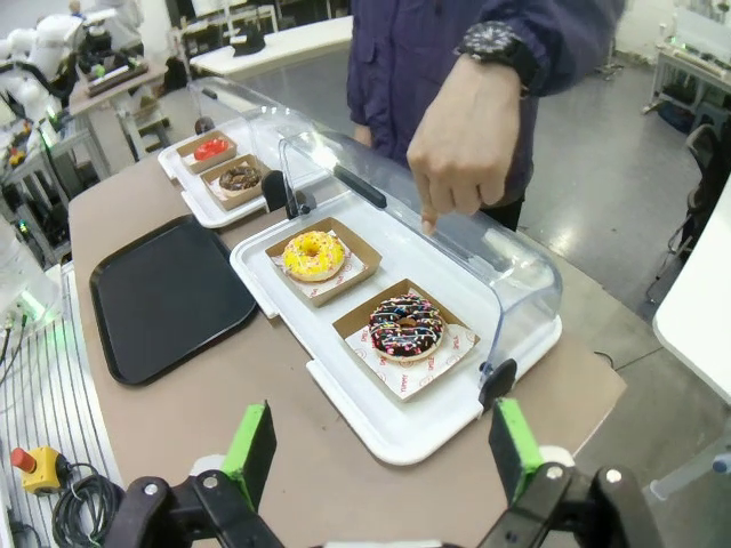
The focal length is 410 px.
### Splitting the image down the middle, would the left piece hold less or more of the black tray at (168, 296) than the right piece?
More

### After flipping this image so left swaps with right, is the black tray at (168, 296) on the right or left?
Right

